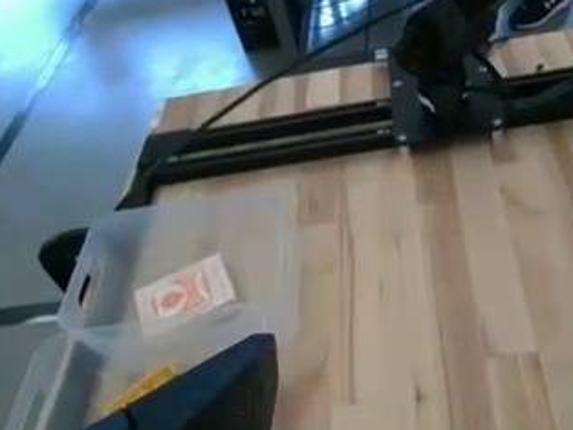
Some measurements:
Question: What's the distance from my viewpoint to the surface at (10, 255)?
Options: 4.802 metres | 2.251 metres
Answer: 2.251 metres

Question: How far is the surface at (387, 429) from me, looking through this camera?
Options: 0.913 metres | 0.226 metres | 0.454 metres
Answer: 0.454 metres

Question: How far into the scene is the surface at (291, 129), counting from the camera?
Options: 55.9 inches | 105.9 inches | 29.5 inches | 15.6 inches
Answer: 29.5 inches

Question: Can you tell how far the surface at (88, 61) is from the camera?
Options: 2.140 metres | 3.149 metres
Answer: 3.149 metres

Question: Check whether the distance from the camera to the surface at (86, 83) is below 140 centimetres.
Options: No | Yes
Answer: No

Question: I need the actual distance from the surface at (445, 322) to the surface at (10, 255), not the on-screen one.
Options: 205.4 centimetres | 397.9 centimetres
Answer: 205.4 centimetres

